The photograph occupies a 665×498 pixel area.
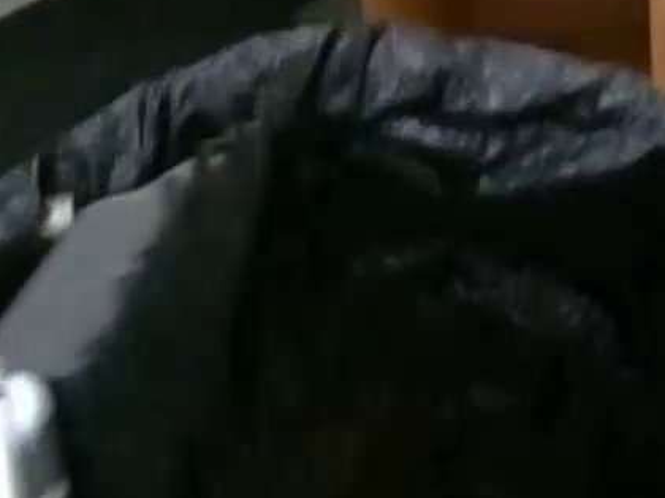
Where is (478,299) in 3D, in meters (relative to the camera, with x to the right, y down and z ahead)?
(0.043, 0.011, 0.223)

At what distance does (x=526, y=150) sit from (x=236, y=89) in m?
0.074

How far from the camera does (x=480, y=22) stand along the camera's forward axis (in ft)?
4.114

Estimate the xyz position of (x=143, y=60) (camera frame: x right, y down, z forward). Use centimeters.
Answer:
(-19.1, -14.9, 84.4)

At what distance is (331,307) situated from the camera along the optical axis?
0.226 metres

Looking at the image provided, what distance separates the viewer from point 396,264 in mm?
220

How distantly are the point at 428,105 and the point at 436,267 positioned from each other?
38mm

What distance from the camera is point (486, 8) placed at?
4.084ft

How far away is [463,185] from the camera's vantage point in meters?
0.203

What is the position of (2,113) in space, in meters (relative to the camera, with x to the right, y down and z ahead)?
(-0.279, -0.091, 0.726)

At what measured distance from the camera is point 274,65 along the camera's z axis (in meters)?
0.200

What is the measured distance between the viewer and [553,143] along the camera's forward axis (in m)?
0.194

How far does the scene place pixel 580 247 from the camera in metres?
0.202

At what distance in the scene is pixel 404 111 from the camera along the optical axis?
200 mm
